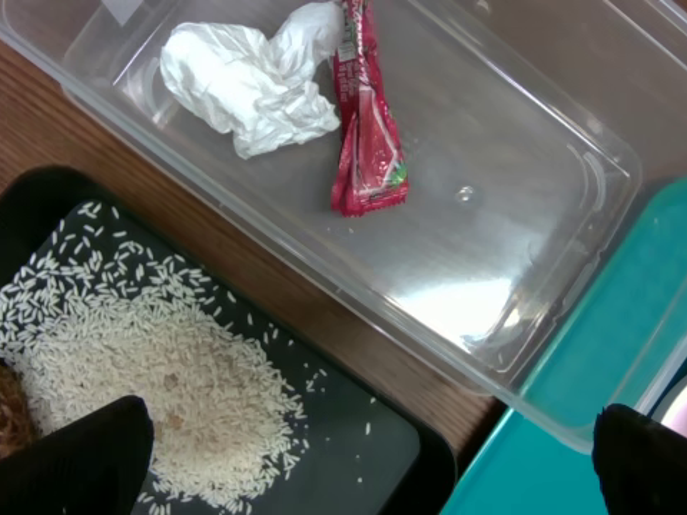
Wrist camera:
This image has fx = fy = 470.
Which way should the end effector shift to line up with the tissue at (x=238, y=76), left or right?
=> left
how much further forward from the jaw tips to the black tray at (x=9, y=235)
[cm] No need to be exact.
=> 15
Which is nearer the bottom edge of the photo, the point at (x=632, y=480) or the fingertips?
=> the point at (x=632, y=480)
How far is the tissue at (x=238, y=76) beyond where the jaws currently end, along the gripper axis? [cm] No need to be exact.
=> 17
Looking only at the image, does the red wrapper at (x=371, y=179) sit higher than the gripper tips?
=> yes
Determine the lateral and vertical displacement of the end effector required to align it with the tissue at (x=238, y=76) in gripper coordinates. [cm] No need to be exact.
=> left by 6, then up by 5
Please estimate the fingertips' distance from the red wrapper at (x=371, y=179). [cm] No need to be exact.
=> 18
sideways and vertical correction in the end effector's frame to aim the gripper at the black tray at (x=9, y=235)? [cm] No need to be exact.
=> left by 19, then down by 2
